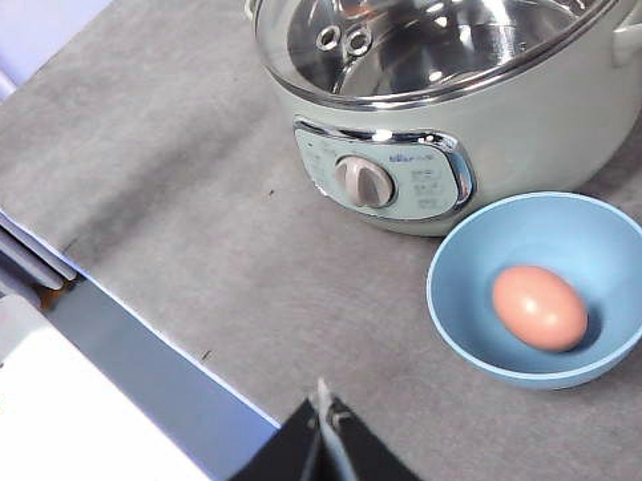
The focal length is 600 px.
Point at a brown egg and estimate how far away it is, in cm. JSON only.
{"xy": [540, 307], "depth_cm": 33.4}
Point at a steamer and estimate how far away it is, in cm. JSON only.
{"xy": [473, 105], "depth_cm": 31.2}
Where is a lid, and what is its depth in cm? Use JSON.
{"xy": [420, 39], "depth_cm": 46.3}
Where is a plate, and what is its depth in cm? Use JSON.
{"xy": [613, 251], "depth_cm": 34.3}
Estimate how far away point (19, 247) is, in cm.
161.6
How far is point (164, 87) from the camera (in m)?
0.667
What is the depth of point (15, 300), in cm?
56.4
